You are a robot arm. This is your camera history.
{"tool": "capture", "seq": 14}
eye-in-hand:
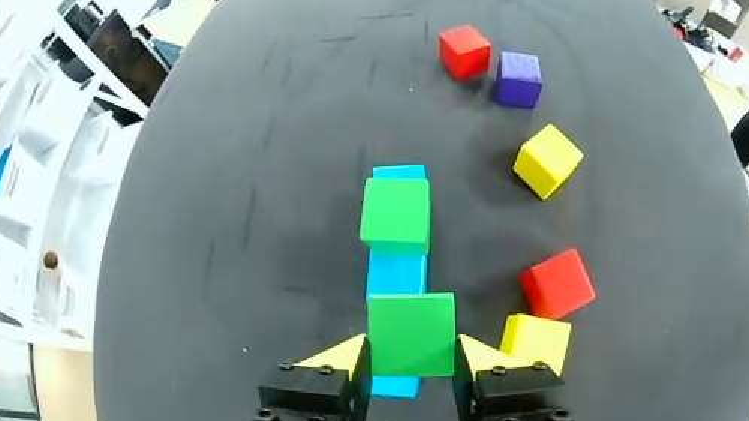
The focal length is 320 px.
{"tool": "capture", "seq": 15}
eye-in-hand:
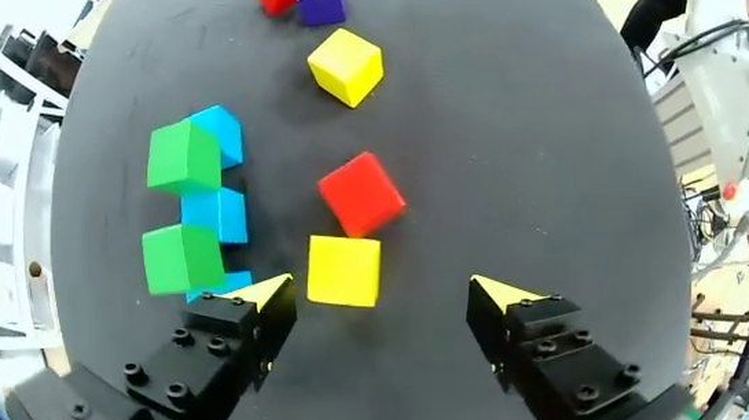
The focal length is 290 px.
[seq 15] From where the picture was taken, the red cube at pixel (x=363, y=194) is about 0.132 m away.
